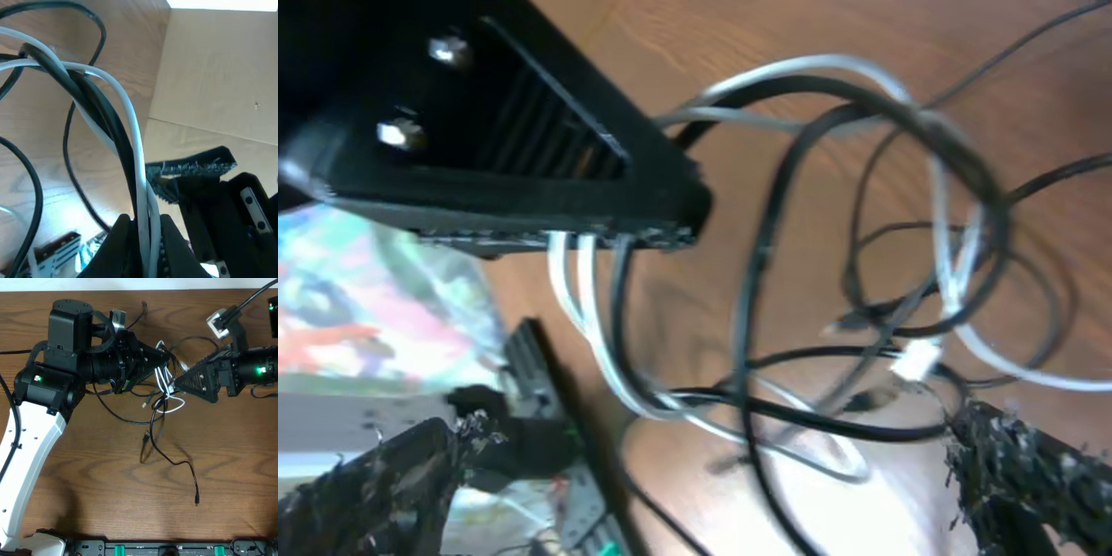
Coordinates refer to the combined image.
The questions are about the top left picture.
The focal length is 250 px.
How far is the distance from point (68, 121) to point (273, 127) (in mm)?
628

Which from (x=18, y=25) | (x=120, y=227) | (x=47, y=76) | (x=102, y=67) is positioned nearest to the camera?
(x=120, y=227)

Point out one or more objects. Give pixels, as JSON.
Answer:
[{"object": "black cable", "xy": [78, 88]}, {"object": "white cable", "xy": [130, 115]}]

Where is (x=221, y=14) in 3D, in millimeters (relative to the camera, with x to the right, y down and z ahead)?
(279, -420, 839)

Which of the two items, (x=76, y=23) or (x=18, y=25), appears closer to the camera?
(x=18, y=25)

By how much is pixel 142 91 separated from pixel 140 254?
80.0 centimetres

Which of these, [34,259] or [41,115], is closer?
[41,115]

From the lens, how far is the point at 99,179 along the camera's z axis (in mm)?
727

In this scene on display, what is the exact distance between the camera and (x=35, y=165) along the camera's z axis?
1.590 feet

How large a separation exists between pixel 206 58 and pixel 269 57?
19.7cm

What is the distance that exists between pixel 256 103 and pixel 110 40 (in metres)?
0.50

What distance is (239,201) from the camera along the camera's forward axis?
0.618 feet

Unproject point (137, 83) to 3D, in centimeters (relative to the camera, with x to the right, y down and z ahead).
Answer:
(-0.6, -17.6, 80.0)

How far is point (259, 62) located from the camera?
795 mm

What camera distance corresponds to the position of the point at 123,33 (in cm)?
65.8

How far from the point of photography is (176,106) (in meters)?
0.91

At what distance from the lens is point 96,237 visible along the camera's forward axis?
0.79m

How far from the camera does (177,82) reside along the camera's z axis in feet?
2.98
